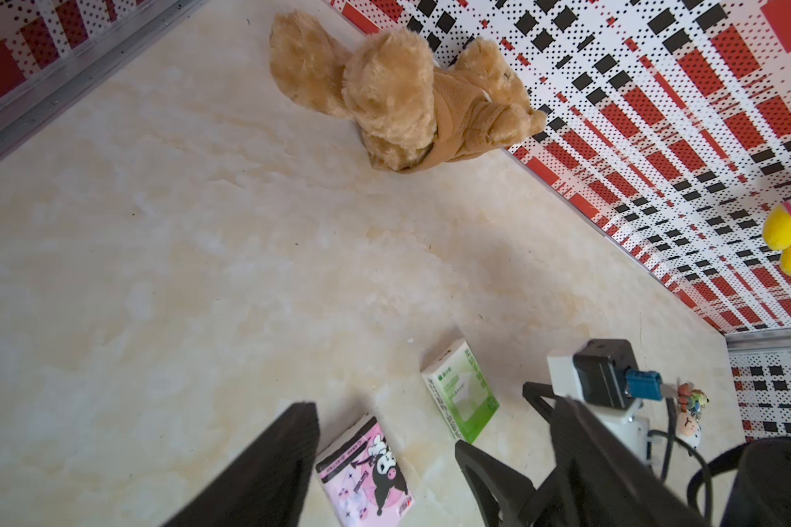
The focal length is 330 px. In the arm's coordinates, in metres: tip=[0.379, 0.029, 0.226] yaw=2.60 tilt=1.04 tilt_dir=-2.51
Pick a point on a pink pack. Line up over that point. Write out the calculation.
Pink pack: pixel (359, 473)
Spot straight below the gripper: (283, 408)
Offset right in the picture ≈ 0.057 m
Offset up in the picture ≈ -0.042 m
Picture right, in the arm's axes = (cos(yaw), sin(yaw)) = (cos(2.60), sin(2.60)) = (-0.857, 0.516)
Picture up, in the arm's axes = (-sin(yaw), cos(yaw)) = (-0.516, -0.857)
Move = offset right · picture right + offset up · picture up = 0.057 · (-0.857, 0.516) + (-0.042) · (-0.516, -0.857) = (-0.027, 0.065) m
Goal = tip + move = (0.379, 0.029) + (-0.027, 0.065) = (0.352, 0.094) m
Distance to move = √((-0.027)² + 0.065²) = 0.070 m
Lined up to begin with (within 0.02 m)? 0.070 ≥ 0.02, so no
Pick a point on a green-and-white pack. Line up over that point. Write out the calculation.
Green-and-white pack: pixel (453, 376)
Spot straight below the gripper: (283, 408)
Offset right in the picture ≈ 0.144 m
Offset up in the picture ≈ 0.025 m
Picture right, in the arm's axes = (cos(yaw), sin(yaw)) = (cos(2.60), sin(2.60)) = (-0.857, 0.516)
Picture up, in the arm's axes = (-sin(yaw), cos(yaw)) = (-0.516, -0.857)
Move = offset right · picture right + offset up · picture up = 0.144 · (-0.857, 0.516) + 0.025 · (-0.516, -0.857) = (-0.136, 0.053) m
Goal = tip + move = (0.379, 0.029) + (-0.136, 0.053) = (0.243, 0.082) m
Distance to move = √((-0.136)² + 0.053²) = 0.146 m
Lined up to begin with (within 0.02 m)? 0.146 ≥ 0.02, so no
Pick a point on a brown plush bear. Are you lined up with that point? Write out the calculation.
Brown plush bear: pixel (463, 108)
Spot straight below the gripper: (283, 408)
Offset right in the picture ≈ 0.101 m
Offset up in the picture ≈ 0.253 m
Picture right, in the arm's axes = (cos(yaw), sin(yaw)) = (cos(2.60), sin(2.60)) = (-0.857, 0.516)
Picture up, in the arm's axes = (-sin(yaw), cos(yaw)) = (-0.516, -0.857)
Move = offset right · picture right + offset up · picture up = 0.101 · (-0.857, 0.516) + 0.253 · (-0.516, -0.857) = (-0.217, -0.165) m
Goal = tip + move = (0.379, 0.029) + (-0.217, -0.165) = (0.162, -0.136) m
Distance to move = √((-0.217)² + (-0.165)²) = 0.273 m
Lined up (within 0.02 m)? 0.273 ≥ 0.02, so no
